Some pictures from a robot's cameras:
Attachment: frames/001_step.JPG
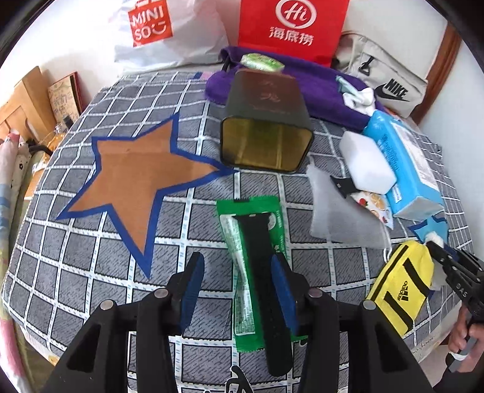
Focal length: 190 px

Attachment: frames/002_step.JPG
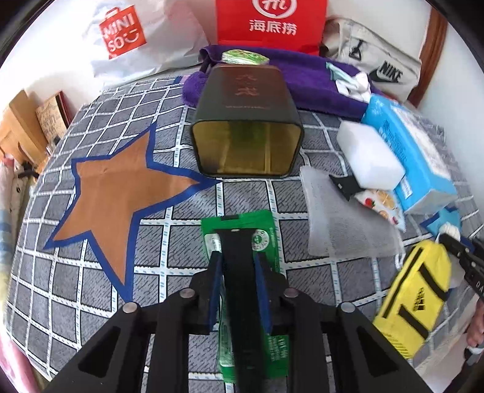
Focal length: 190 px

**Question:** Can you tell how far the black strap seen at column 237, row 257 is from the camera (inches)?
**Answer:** 4.5 inches

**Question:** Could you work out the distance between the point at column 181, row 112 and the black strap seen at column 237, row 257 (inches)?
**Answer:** 7.4 inches

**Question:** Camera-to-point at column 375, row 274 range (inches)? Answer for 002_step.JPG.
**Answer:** 4.8 inches

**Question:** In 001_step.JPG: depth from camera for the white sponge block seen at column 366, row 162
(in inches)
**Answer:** 6.8 inches

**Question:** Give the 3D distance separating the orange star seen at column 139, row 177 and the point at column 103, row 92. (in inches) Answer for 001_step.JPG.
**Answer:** 10.3 inches

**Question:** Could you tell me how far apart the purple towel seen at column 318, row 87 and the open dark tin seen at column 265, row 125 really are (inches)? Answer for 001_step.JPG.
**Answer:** 10.9 inches

